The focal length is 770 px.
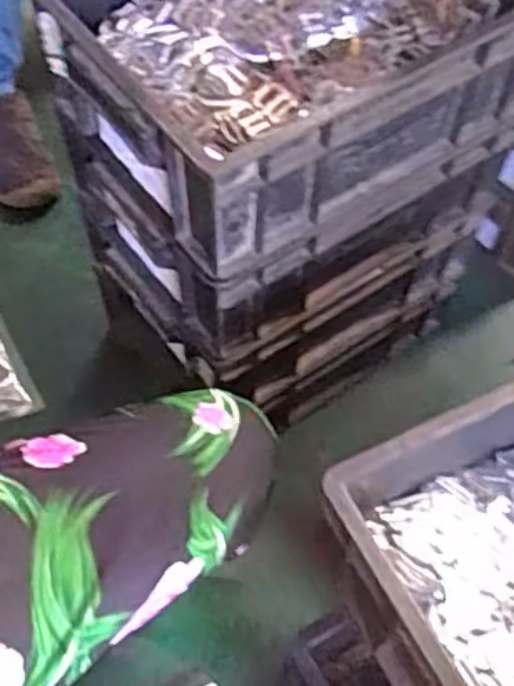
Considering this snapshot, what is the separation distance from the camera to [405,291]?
827 mm

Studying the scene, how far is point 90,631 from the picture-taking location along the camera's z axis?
0.544m

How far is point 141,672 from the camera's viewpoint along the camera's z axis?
0.729m

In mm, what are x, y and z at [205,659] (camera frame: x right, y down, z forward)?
(-51, 311, 741)

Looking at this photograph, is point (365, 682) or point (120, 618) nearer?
point (120, 618)

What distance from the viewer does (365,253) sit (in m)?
0.707

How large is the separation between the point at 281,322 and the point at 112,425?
0.173 metres

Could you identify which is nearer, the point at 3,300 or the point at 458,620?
the point at 458,620

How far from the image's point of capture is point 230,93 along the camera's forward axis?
0.577 metres

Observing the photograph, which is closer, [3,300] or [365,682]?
[365,682]

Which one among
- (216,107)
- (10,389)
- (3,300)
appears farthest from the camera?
(3,300)

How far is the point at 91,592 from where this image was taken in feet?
1.769

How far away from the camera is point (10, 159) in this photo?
1.070 m

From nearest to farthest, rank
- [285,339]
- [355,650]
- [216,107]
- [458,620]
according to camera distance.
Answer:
[458,620], [216,107], [355,650], [285,339]

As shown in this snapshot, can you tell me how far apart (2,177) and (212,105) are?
589 mm

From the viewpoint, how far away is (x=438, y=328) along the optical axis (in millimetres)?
965

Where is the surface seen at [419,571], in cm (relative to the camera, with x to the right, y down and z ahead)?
(11.3, 15.9, 52.9)

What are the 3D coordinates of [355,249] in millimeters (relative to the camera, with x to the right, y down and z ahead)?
(86, -80, 683)

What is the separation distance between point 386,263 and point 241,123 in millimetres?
235

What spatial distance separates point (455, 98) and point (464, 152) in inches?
2.67

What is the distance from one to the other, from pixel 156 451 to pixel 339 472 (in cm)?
16.9

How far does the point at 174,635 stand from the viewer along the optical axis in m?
0.747

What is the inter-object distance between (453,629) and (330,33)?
1.459 ft
